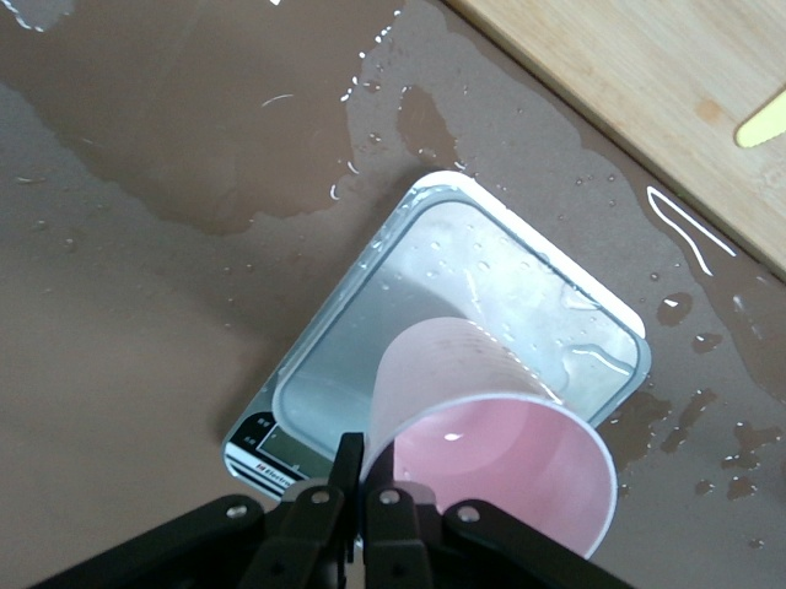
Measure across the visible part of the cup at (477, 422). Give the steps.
Physical size ≈ 7.6 cm
Opposite edges: (375, 390), (611, 465)
Apparent size = sqrt((611 - 375)^2 + (465 - 390)^2) = 248 px
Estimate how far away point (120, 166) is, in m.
0.231
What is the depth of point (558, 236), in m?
0.246
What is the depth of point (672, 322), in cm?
26.2
